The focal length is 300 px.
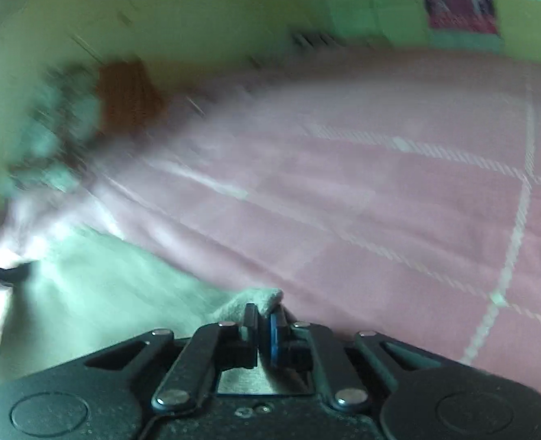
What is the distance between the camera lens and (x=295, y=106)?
52.7 cm

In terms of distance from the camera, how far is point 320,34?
1.041 meters

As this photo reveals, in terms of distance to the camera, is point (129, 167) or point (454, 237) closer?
point (454, 237)

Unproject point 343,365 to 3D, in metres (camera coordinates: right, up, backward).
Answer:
(0.019, -0.036, -0.068)

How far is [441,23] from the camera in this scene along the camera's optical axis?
3.917ft

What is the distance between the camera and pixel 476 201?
0.218 meters

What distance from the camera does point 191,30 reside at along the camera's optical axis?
99.5 cm

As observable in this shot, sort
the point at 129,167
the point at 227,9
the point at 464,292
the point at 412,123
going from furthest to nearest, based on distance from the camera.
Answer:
the point at 227,9 > the point at 129,167 > the point at 412,123 > the point at 464,292

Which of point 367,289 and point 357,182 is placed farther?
point 357,182

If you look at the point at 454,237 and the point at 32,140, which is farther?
the point at 32,140

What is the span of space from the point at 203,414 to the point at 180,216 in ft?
1.007

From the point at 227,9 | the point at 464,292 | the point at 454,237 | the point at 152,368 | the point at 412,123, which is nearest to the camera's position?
the point at 152,368

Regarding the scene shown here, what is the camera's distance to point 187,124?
2.140 ft

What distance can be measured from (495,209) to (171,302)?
264 mm

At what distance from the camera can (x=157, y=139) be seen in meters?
0.633

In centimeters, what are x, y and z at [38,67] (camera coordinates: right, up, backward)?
(-72.3, 50.0, -64.7)

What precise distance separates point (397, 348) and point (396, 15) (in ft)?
6.268

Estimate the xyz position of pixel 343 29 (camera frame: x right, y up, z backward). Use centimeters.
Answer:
(47.0, 125.2, -165.1)

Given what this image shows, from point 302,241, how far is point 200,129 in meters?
0.429

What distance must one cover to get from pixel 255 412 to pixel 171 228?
293 mm

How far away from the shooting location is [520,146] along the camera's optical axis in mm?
252

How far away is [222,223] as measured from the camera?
30.3 cm

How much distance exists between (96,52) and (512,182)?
1.111m
